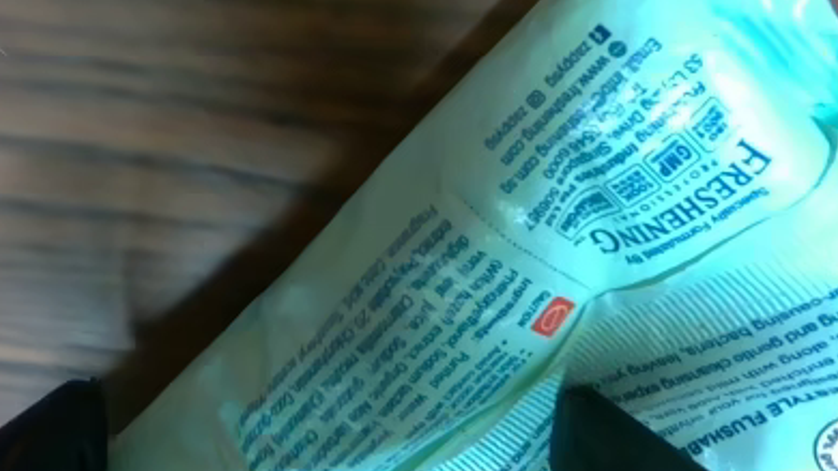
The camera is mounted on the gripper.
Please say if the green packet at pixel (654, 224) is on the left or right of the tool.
Right.
